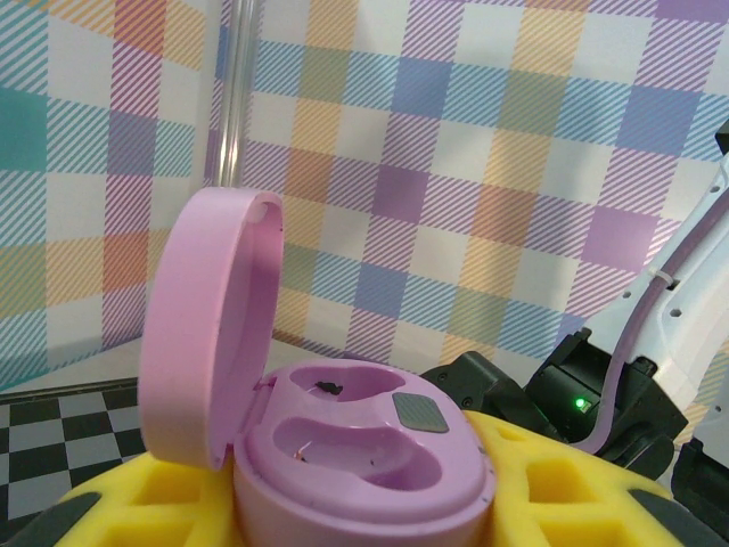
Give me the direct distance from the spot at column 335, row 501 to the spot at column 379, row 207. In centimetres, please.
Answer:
My estimate is 74.7cm.
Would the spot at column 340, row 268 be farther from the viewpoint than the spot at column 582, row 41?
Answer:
Yes.
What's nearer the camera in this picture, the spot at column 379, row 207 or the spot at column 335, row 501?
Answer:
That would be the spot at column 335, row 501.
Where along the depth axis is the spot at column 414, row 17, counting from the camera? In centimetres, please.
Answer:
72.1cm, roughly.
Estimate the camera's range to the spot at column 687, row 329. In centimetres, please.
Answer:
Depth: 26.0cm.
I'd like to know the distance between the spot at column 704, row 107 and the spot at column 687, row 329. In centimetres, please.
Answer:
Looks like 53.5cm.
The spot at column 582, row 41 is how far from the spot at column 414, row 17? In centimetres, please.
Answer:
roughly 26.0cm
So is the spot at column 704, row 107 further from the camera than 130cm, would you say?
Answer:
No.
